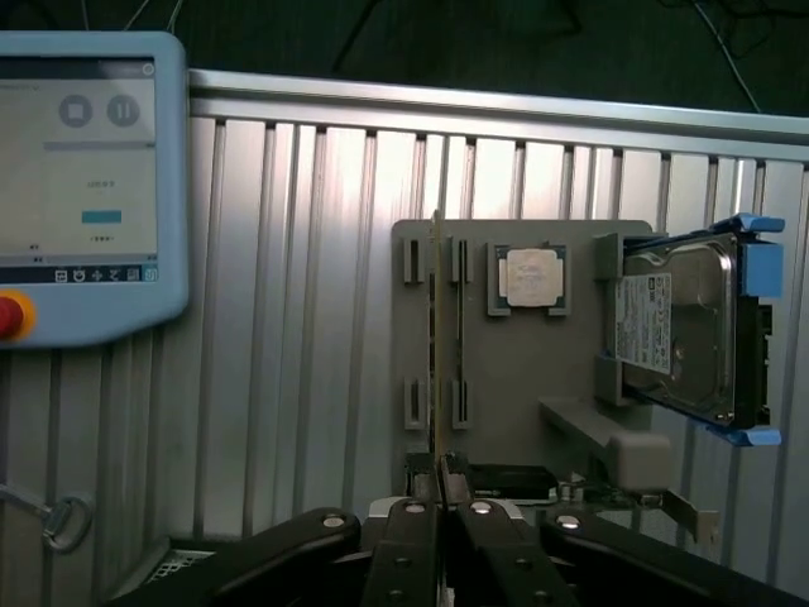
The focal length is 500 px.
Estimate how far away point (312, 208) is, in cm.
39.7
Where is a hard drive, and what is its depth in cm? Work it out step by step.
Pixel: (692, 323)
Edge pixels: (687, 413), (703, 231)
Apparent span = sqrt((703 - 687)**2 + (413 - 231)**2) = 183 px
True span ~ 10.4 cm
Depth = focal length * true span / apparent span = 500 * 10.4 / 183 = 28.4 cm
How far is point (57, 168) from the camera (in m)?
0.359
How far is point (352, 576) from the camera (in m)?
0.094
